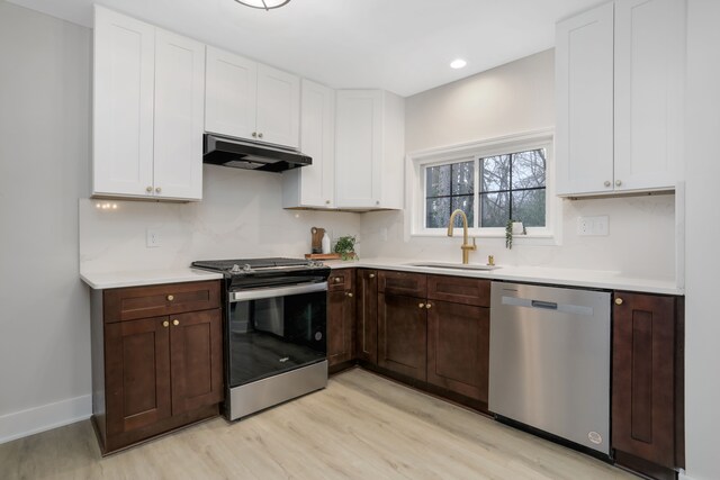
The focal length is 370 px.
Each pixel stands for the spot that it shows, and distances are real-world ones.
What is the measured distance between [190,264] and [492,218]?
7.83ft

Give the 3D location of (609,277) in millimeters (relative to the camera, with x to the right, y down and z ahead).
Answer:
(1414, 211, 2127)

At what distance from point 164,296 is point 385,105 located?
7.85 ft

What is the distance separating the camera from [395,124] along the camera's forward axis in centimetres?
349

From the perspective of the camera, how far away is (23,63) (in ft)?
7.12

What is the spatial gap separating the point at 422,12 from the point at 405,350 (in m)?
2.24

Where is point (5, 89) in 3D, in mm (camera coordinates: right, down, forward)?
(-2007, -852, 2119)

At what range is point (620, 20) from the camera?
205cm

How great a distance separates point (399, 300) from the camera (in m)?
2.82

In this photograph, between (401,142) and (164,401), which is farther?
(401,142)

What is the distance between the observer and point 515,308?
2162mm

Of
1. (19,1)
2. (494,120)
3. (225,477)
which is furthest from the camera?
(494,120)

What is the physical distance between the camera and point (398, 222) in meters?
3.63

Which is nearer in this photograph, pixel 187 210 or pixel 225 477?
pixel 225 477

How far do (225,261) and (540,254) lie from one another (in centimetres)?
229

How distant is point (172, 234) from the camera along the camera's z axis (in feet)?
8.86

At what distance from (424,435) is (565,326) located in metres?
0.99

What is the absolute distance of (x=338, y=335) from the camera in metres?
2.99

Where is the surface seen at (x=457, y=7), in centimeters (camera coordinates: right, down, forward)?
(56, -135, 217)

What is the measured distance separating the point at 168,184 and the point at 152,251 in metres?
0.52

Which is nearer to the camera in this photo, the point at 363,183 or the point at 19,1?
the point at 19,1

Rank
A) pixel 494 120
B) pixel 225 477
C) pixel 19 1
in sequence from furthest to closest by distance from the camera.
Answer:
pixel 494 120 → pixel 19 1 → pixel 225 477

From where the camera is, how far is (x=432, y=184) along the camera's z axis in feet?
11.6
